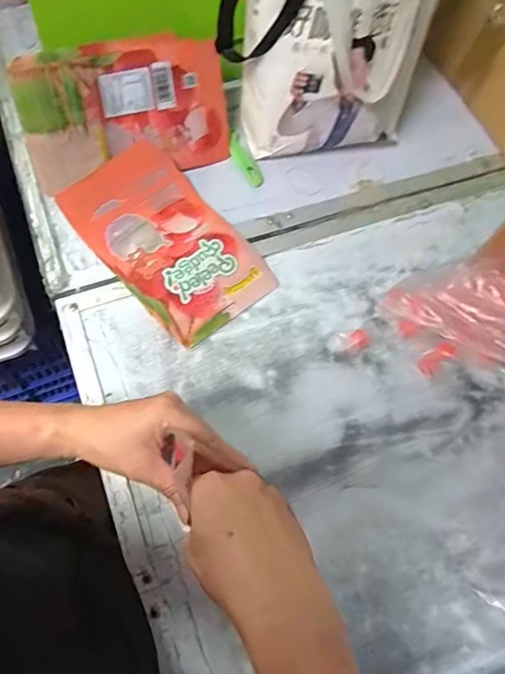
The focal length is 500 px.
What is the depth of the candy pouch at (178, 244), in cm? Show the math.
Edges: (98, 167), (235, 317)
True size ≈ 26.7 cm
Apparent size = sqrt((235 - 98)^2 + (317 - 167)^2) = 203 px
Distance = focal length * true size / apparent size = 500 * 26.7 / 203 = 65.8 cm
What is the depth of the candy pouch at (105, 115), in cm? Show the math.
Edges: (22, 130), (224, 90)
True size ≈ 27.4 cm
Apparent size = sqrt((224 - 22)^2 + (130 - 90)^2) = 206 px
Distance = focal length * true size / apparent size = 500 * 27.4 / 206 = 66.5 cm
